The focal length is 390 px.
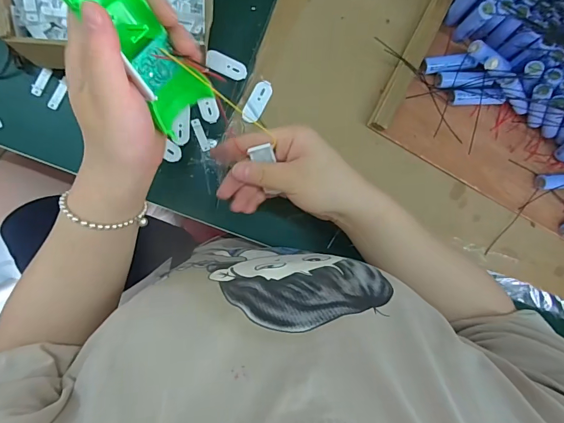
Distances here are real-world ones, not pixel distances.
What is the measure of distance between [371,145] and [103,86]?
12.49 inches

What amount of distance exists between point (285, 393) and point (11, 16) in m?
0.393

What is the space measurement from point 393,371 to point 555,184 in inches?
15.33

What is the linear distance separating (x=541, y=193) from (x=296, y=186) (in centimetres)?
33.9

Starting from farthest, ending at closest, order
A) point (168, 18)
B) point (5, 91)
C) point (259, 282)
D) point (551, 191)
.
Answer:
point (551, 191)
point (5, 91)
point (259, 282)
point (168, 18)

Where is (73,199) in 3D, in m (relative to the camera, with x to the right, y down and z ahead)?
(-0.154, -0.009, 0.288)

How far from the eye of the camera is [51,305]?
31.0cm

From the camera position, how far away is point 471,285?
385mm

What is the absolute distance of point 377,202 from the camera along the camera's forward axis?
346mm

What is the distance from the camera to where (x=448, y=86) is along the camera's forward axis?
1.482ft

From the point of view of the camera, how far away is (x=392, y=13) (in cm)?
46.3

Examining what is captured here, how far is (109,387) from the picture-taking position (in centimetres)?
22.8

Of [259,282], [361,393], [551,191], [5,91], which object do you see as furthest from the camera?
[551,191]

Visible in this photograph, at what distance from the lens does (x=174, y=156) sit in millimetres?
436

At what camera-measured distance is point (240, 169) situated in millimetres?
331

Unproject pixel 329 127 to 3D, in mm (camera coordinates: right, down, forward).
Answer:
(57, -99, 462)

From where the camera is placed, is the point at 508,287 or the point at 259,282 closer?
the point at 259,282

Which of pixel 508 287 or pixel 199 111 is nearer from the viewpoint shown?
pixel 199 111

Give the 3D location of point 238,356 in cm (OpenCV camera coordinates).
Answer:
(-2.6, 8.8, 23.7)

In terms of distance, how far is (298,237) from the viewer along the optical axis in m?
0.473

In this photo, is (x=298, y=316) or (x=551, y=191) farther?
(x=551, y=191)

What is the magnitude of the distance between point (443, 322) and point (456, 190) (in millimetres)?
249

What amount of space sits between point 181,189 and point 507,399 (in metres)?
0.354
